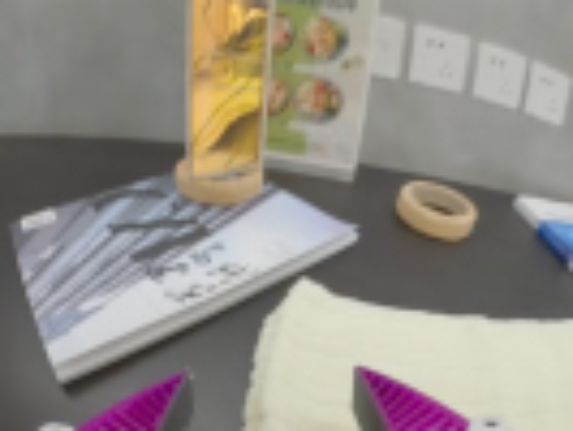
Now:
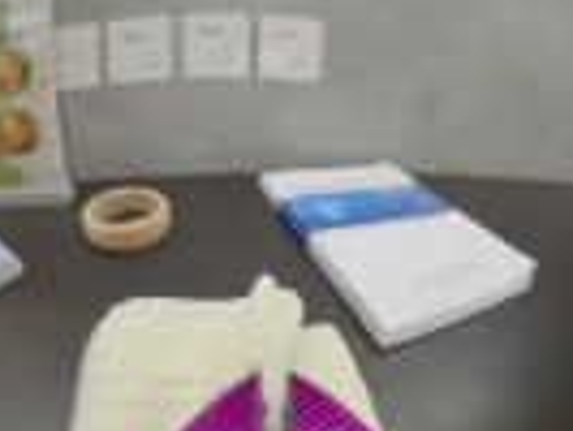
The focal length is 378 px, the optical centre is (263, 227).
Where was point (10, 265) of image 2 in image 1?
[347, 233]
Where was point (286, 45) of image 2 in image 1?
[545, 91]
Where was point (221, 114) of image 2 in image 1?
[491, 134]
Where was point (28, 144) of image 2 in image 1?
[323, 114]
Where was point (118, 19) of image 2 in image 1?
[424, 24]
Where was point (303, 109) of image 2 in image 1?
[546, 147]
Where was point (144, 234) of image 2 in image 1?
[459, 229]
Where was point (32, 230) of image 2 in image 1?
[332, 201]
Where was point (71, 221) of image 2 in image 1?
[370, 201]
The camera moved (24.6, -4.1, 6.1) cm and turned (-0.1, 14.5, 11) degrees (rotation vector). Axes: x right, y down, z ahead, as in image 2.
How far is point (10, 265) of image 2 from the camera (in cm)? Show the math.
Match in image 1: (347, 233)
Lens distortion: too large to triangulate
Estimated depth ≈ 32.2 cm
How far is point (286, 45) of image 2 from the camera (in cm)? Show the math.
Match in image 1: (545, 91)
Lens distortion: too large to triangulate
Estimated depth ≈ 47.4 cm
